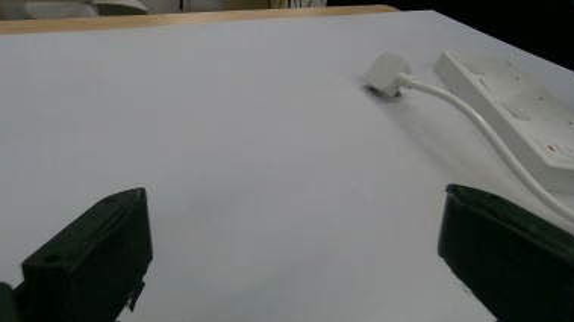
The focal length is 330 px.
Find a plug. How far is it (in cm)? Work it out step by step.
Pixel: (391, 64)
Endpoints: (378, 92), (397, 56)
Size in the image = sqrt((397 - 378)^2 + (92 - 56)^2) = 41 px
Real size: about 4.1 cm
Depth = focal length * real size / size in the image = 330 * 4.1 / 41 = 33.0 cm
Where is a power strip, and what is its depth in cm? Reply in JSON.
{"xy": [530, 120], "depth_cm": 28.7}
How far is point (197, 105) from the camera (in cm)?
27.3
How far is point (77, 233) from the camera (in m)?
0.067
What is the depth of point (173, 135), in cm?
24.0
